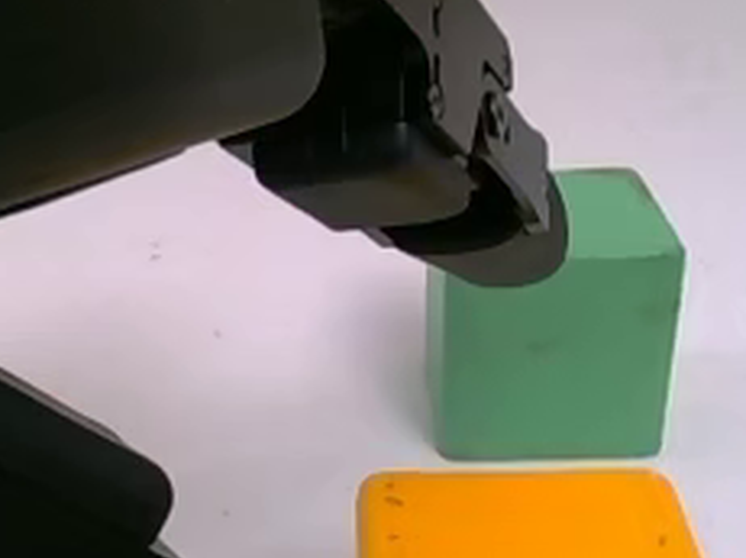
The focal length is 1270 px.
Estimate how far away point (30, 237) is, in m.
0.386
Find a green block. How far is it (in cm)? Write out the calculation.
Location: (547, 372)
Edges: (427, 316), (676, 316)
Apparent span = 676 − 427 = 249 px
True span ≈ 4.8 cm
Depth = focal length × true span / apparent span = 1270 × 4.8 / 249 = 24.5 cm
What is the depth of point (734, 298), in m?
0.317
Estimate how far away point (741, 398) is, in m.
0.279
